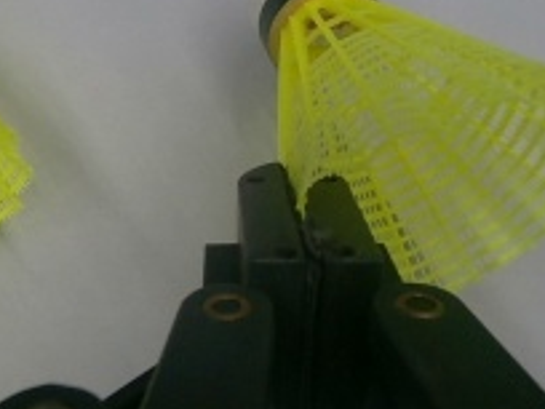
Q: Q: distance between the spot at pixel (126, 140) and the spot at pixel (279, 201)? (in millimeters) Roughly is fine.
A: 59
Q: Which is nearer in depth, the spot at pixel (442, 276) or the spot at pixel (199, 386)?
A: spot at pixel (199, 386)
Q: How much distance separates the camera from the spot at pixel (348, 396)? (in millimeters) Roughly is fine.
A: 79
Q: Range to the spot at pixel (126, 140)? (in millimeters) Roughly is fine.
A: 138
Q: Depth reading at the spot at pixel (439, 9)? (in millimeters) Roughly is fine.
A: 165
Q: Please tell me the depth of the spot at pixel (113, 36) as seen from the camera. (in millimeters) Roughly is fine.
A: 143
Q: What's the distance to the spot at pixel (279, 201) from the camera position? (in millimeters) Roughly is fine.
A: 94
